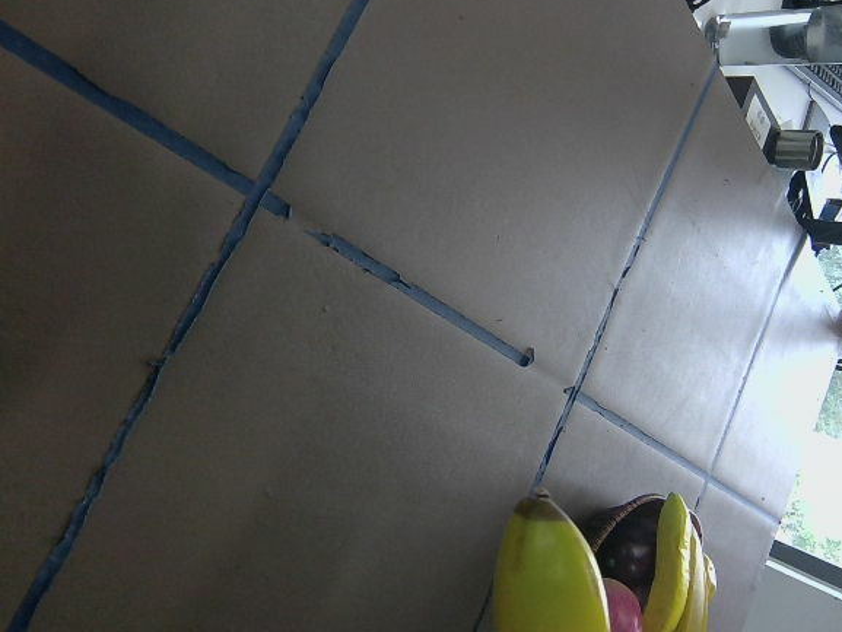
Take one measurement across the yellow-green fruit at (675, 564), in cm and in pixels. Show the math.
True size ≈ 3.6 cm
Edges: (655, 561), (689, 567)
Size in the image = √((689 - 655)² + (567 - 561)²) = 35 px
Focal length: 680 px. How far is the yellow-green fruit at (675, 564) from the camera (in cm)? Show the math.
Distance = focal length · true size / size in the image = 680 · 3.6 / 35 = 69.9 cm
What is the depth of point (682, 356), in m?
0.822
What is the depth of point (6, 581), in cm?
33.8
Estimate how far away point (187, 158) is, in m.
0.363
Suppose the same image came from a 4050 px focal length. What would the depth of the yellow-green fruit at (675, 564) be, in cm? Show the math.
Distance = focal length · true size / size in the image = 4050 · 3.6 / 35 = 416.6 cm
